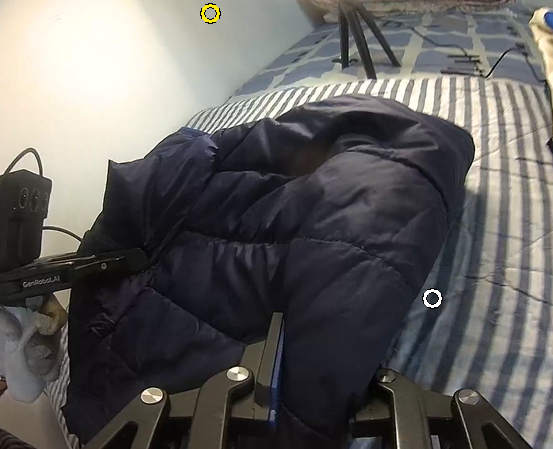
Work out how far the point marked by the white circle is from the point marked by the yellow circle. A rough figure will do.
roughly 74 centimetres

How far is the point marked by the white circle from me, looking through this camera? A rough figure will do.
roughly 18 centimetres

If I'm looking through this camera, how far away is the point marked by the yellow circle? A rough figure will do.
roughly 54 centimetres

